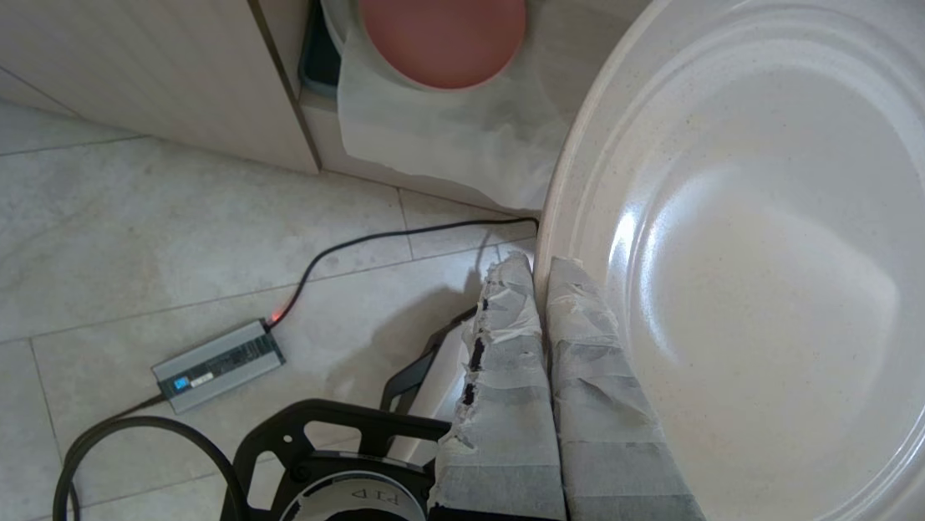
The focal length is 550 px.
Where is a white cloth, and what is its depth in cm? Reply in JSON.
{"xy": [458, 133], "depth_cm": 69.7}
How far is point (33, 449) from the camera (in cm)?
104.2
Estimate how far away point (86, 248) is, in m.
1.03
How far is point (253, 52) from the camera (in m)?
0.50
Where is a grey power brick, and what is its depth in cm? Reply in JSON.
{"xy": [219, 365], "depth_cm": 104.8}
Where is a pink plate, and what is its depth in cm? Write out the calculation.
Pixel: (443, 37)
Edge pixels: (373, 44), (521, 44)
Span in the image = 521 - 373 = 148 px
Real span ≈ 17.8 cm
Distance from the camera = focal length × real span / span in the image = 550 × 17.8 / 148 = 66.1 cm
